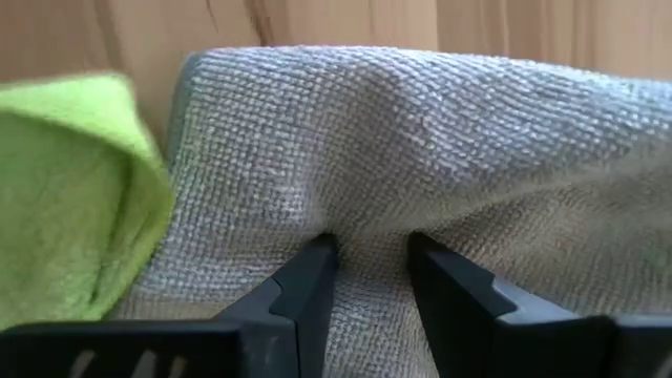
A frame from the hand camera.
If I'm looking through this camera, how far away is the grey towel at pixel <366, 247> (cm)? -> About 10.4 centimetres
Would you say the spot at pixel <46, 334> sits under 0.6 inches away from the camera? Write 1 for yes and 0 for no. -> 0
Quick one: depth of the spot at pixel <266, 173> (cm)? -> About 9.5 centimetres
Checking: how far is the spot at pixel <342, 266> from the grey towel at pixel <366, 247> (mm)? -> About 10 millimetres
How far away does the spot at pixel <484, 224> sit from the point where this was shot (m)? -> About 0.101 metres
